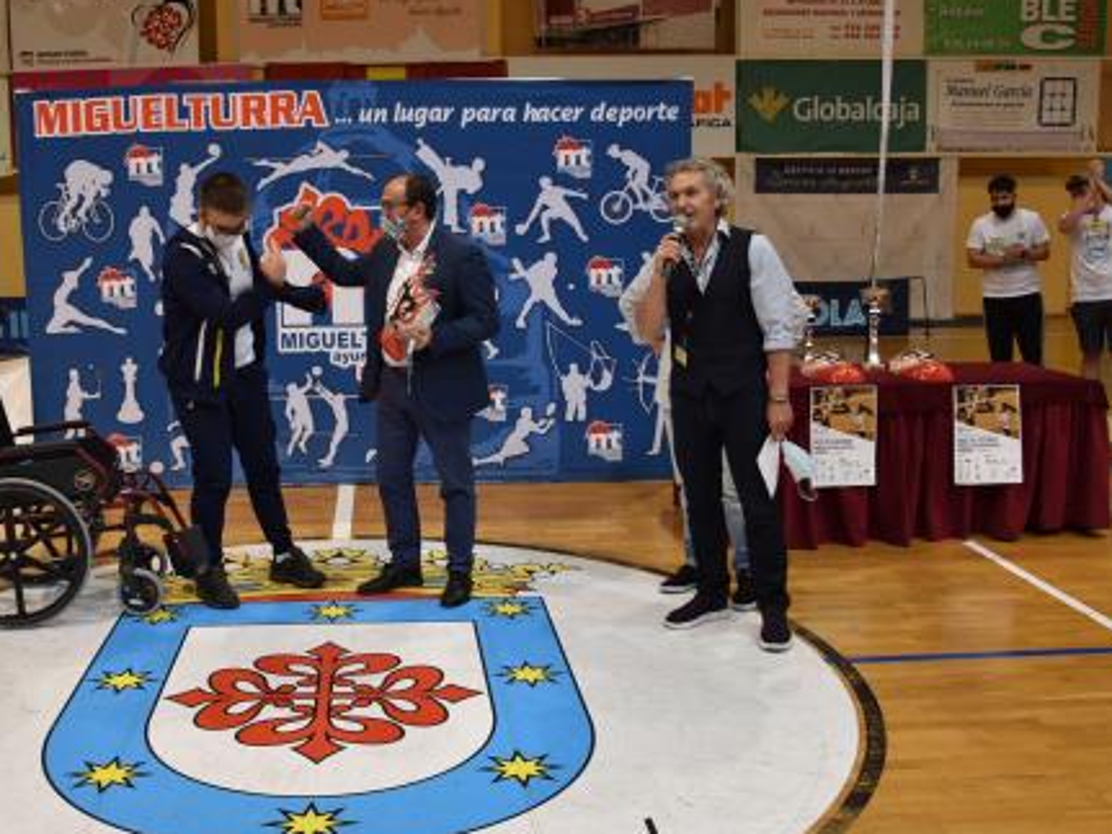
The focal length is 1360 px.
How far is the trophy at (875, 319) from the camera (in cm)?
549.2
